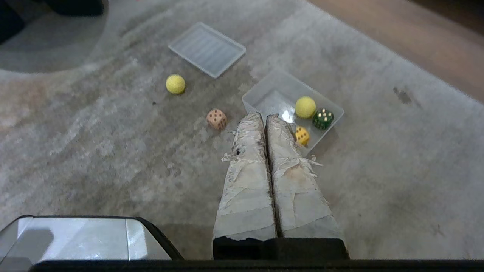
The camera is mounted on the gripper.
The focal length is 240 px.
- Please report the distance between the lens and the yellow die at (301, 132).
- Around 28 inches.
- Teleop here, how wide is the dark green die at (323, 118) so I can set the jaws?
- Around 2 inches.
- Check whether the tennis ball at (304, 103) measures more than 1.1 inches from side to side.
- Yes.
